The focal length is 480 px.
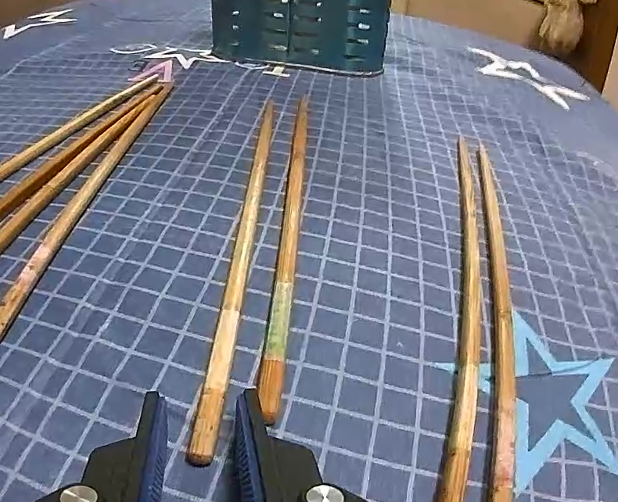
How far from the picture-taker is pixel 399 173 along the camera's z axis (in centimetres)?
24.9

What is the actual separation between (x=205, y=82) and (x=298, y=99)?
70 mm

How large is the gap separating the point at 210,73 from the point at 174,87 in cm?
4.0

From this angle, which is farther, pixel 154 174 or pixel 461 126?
pixel 461 126

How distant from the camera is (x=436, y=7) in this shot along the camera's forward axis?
1337 mm

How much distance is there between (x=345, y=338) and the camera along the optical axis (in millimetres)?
157

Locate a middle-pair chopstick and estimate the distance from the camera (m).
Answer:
[231,295], 0.160 m

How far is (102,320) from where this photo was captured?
149mm

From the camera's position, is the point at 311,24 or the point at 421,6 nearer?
the point at 311,24

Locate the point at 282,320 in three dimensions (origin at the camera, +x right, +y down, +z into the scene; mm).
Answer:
(-8, 22, 152)

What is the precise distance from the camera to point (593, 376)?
15.6 cm

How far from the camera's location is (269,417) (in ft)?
0.420

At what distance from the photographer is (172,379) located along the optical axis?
0.135 meters

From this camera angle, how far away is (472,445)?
0.427 ft

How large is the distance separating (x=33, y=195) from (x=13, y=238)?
3.8 cm

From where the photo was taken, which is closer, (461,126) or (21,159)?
(21,159)

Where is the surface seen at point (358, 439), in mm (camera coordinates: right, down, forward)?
(16, 52, 128)

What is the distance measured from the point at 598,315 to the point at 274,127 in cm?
19.9
